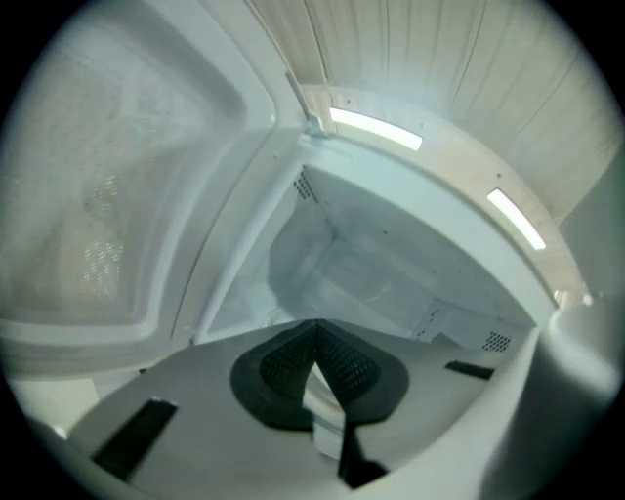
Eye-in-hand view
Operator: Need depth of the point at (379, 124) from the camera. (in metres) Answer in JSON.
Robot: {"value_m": 1.23}
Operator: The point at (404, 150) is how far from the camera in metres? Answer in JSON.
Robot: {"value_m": 1.69}
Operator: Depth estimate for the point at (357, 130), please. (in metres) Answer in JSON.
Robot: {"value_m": 1.86}
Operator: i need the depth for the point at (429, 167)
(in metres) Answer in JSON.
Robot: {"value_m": 1.65}
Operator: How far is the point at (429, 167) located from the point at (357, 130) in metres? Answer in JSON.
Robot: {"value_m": 1.19}
